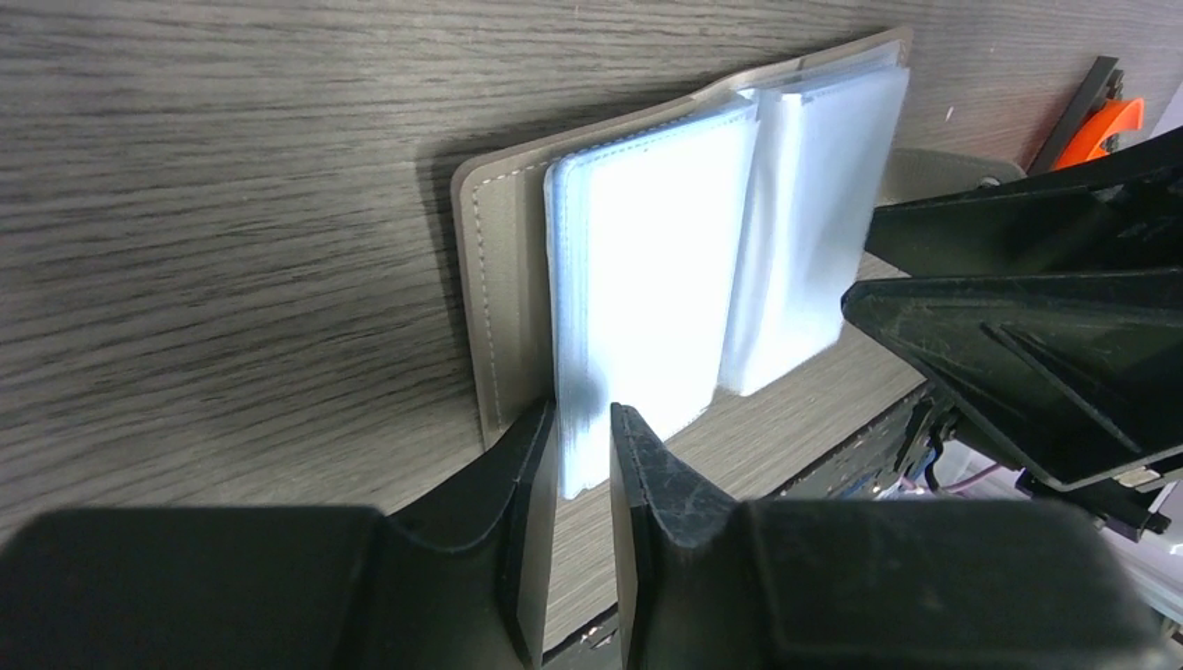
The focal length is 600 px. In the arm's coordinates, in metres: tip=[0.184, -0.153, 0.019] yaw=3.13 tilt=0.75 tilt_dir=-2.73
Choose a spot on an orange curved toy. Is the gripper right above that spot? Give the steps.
Orange curved toy: pixel (1119, 117)
Going straight down, the gripper lands at: (578, 410)
Error right in the image ≈ 0.359 m
Error up in the image ≈ 0.020 m
Image right, in the arm's axes = (cos(yaw), sin(yaw)) = (cos(3.13), sin(3.13)) = (-1.000, 0.012)
Image up, in the arm's axes = (-sin(yaw), cos(yaw)) = (-0.012, -1.000)
Move = error right × image right + error up × image up = 0.359 × (-1.000, 0.012) + 0.020 × (-0.012, -1.000) = (-0.359, -0.016) m
Target = tip + move = (0.184, -0.153) + (-0.359, -0.016) = (-0.175, -0.169) m
Distance to move = √((-0.359)² + (-0.016)²) = 0.359 m
Lined up (within 0.02 m)? 0.359 ≥ 0.02, so no
